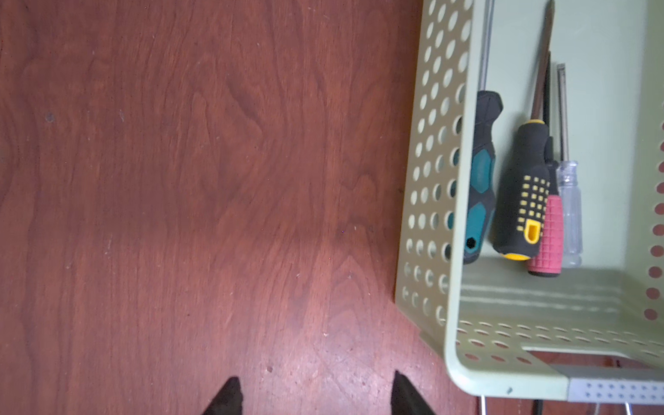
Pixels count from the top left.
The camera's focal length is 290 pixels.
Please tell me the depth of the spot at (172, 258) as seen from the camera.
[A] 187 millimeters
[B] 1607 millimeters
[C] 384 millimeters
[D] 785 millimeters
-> [A] 187 millimeters
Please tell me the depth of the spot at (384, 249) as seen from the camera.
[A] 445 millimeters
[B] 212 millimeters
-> [B] 212 millimeters
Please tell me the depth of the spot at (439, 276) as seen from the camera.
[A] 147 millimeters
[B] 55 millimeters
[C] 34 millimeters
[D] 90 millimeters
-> [A] 147 millimeters
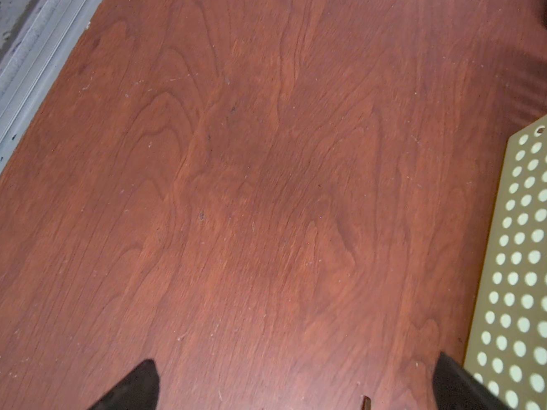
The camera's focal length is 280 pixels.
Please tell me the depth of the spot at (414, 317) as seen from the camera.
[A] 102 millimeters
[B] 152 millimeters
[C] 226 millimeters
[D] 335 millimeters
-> [C] 226 millimeters
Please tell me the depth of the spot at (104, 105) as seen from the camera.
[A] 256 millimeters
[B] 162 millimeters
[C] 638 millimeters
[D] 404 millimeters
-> [A] 256 millimeters
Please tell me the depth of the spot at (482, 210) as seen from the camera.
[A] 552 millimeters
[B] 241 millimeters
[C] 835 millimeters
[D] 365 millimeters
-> [B] 241 millimeters
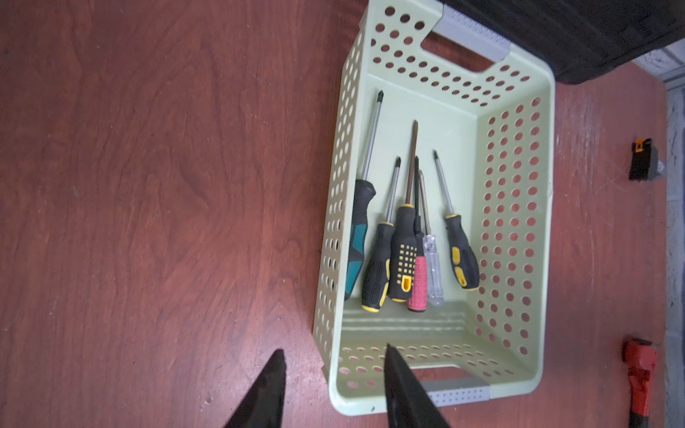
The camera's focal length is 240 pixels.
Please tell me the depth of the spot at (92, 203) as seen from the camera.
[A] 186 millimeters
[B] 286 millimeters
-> [A] 186 millimeters
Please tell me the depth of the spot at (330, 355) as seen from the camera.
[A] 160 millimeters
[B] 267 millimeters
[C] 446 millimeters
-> [A] 160 millimeters
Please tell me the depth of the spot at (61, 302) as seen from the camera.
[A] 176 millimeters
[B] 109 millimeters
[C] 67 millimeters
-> [A] 176 millimeters
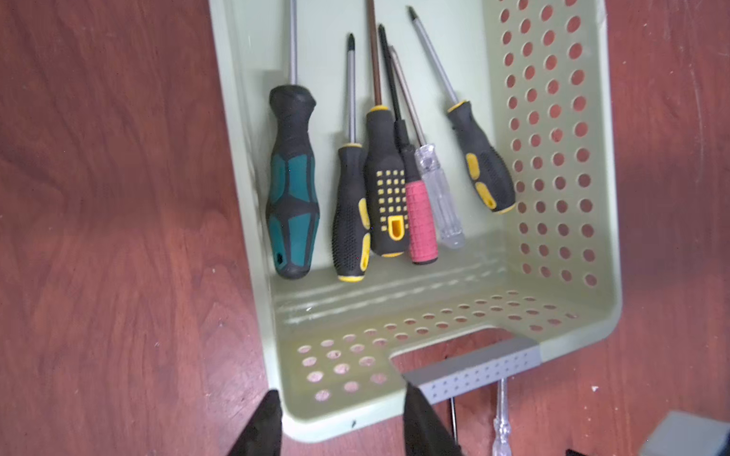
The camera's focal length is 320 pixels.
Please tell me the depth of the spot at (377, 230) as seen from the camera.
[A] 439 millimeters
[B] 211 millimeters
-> [B] 211 millimeters
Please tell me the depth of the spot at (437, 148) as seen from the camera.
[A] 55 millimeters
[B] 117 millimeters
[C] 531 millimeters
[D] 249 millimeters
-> [D] 249 millimeters
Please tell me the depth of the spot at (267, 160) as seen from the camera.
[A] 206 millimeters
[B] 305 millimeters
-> [A] 206 millimeters
